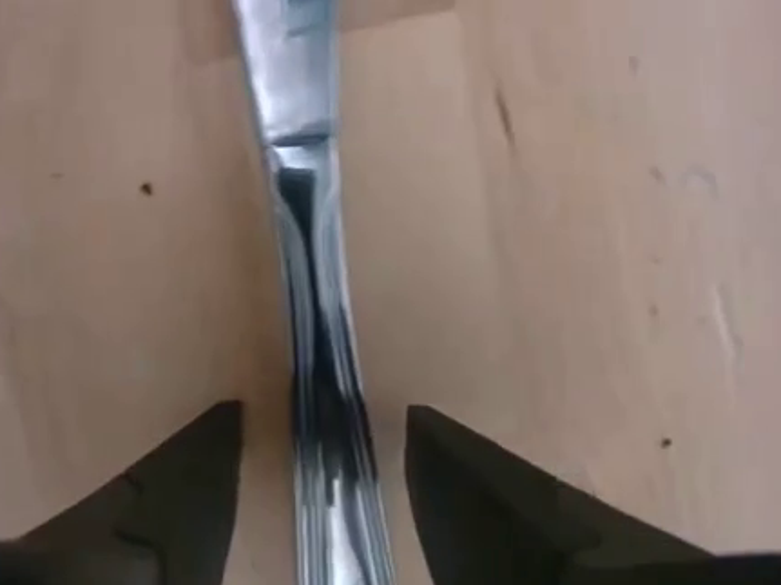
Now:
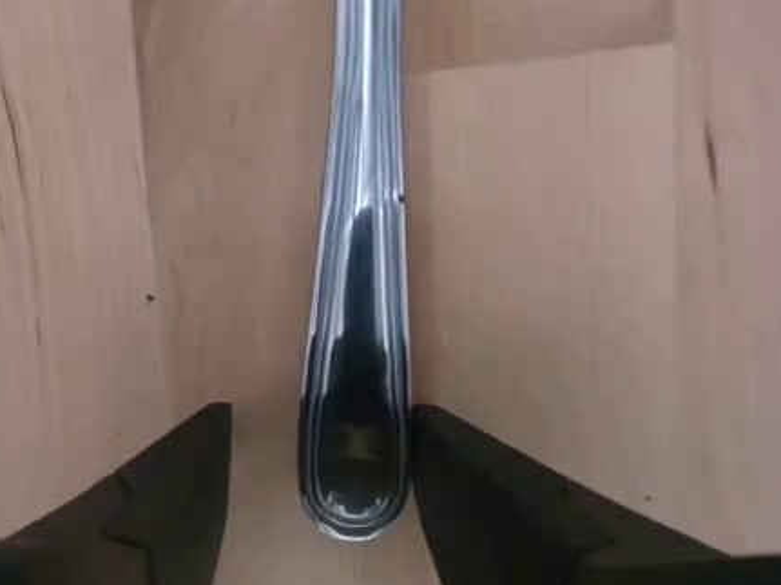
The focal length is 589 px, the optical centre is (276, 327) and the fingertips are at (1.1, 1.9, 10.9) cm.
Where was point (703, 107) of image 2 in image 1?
[494, 75]
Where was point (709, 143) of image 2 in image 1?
[502, 105]
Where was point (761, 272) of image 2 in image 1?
[562, 221]
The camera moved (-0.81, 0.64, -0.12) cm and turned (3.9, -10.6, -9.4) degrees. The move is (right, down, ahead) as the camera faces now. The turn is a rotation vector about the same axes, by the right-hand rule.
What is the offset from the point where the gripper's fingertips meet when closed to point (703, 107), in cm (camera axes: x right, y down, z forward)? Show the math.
In image 1: (494, 75)
Lens distortion: too large to triangulate
Depth by eye ≈ 9.1 cm
Right of the camera = (x - centre x) × depth / focal length = (703 - 276) × 9.1 / 589 = 6.6 cm
Down from the camera = (y - centre y) × depth / focal length = (107 - 327) × 9.1 / 589 = -3.4 cm
From the fingertips = (right, down, depth) - fingertips = (6.6, -3.4, 9.1) - (1.1, 1.9, 10.9) = (5.5, -5.3, -1.8) cm
Would the fingertips close on that exact spot? no
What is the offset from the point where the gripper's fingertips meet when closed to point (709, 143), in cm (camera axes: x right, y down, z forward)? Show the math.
In image 1: (502, 105)
Lens distortion: small
Without the rotation = (502, 105) rotated by (-3.9, 10.6, 9.4) degrees = (665, 182)
Parallax in x = 665 - 709 = -44 px
Pixels from centre = 665 - 276 = 389 px
Depth = (focal length × move right - pixels from centre × move ahead) / parallax = (589 × (-0.81) - 389 × (-0.12)) / (-44) = (-477.09 - (-46.68)) / (-44) = -430.41 / (-44) = 9.8 cm
Right of the camera = (x - centre x) × depth / focal length = (709 - 276) × 9.8 / 589 = 7.2 cm
Down from the camera = (y - centre y) × depth / focal length = (143 - 327) × 9.8 / 589 = -3.1 cm
From the fingertips = (right, down, depth) - fingertips = (7.2, -3.1, 9.8) - (1.1, 1.9, 10.9) = (6.1, -5.0, -1.1) cm
Would the fingertips close on that exact spot? no
